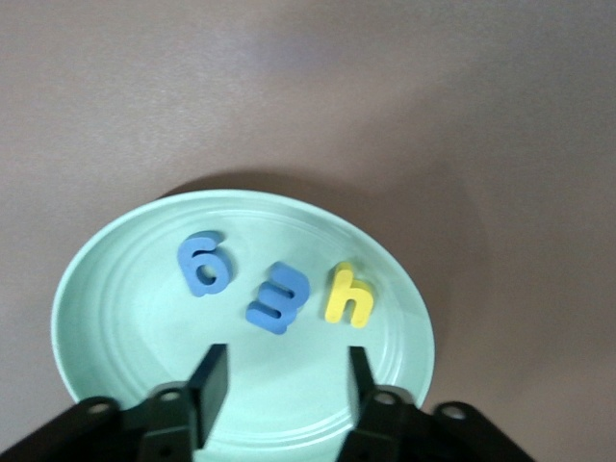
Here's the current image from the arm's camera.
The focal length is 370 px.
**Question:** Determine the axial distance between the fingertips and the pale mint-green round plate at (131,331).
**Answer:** approximately 5 cm

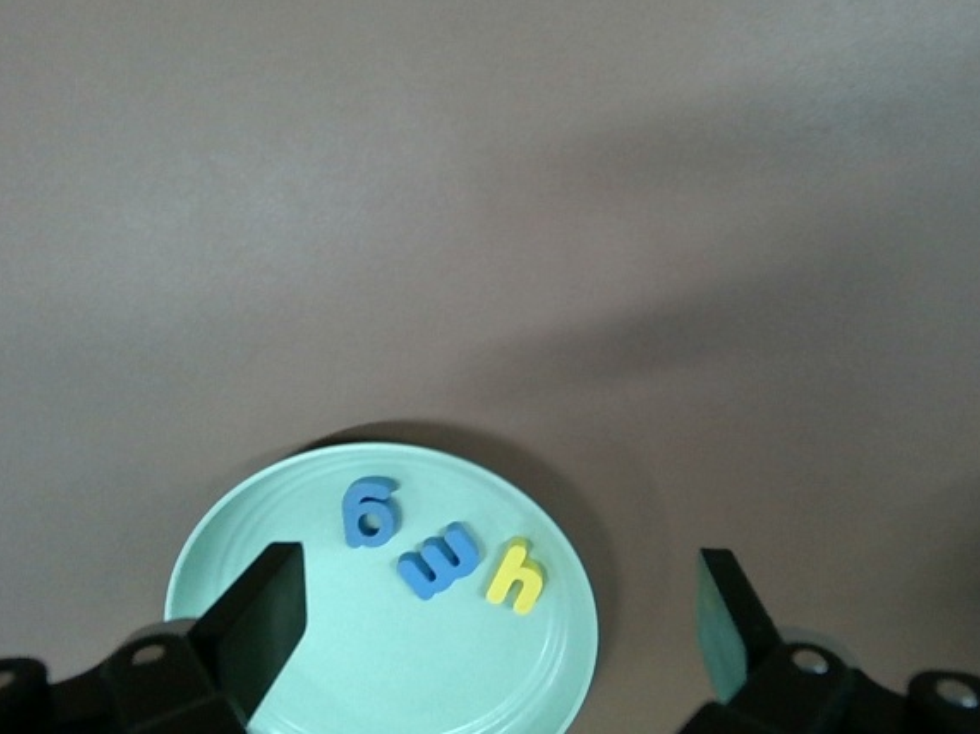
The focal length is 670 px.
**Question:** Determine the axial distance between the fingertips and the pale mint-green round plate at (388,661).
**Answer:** approximately 16 cm

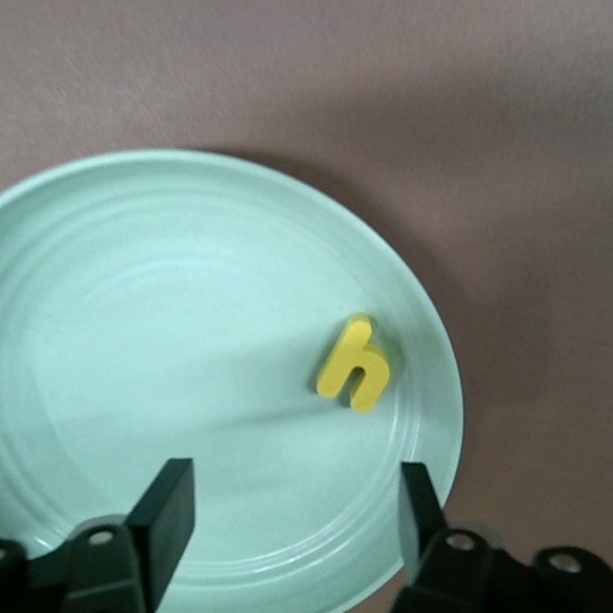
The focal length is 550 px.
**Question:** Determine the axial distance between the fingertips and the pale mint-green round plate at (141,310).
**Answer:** approximately 5 cm

